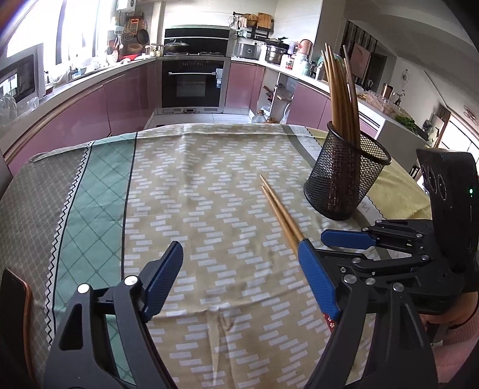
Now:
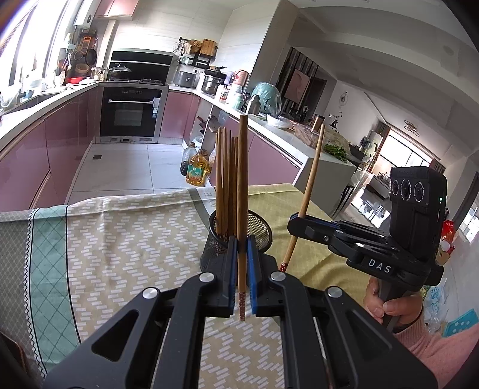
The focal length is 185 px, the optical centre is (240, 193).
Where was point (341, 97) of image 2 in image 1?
[402, 75]
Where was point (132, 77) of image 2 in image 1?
[191, 51]
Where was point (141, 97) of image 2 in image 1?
[202, 68]
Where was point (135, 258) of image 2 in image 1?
[225, 178]
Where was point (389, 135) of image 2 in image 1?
[450, 121]
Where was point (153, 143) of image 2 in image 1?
[218, 113]
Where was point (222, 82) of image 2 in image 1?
[286, 52]
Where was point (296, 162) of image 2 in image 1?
[373, 124]
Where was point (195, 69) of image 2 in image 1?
[255, 42]
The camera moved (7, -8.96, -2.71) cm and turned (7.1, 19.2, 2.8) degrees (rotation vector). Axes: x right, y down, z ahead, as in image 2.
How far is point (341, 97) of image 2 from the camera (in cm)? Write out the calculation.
Match in image 1: (402, 75)
Lens distortion: too large to triangulate
Estimated depth ~ 388.9 cm
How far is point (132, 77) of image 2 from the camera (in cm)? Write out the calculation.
Match in image 1: (191, 51)
Lens distortion: too large to triangulate
Estimated depth ~ 173.4 cm
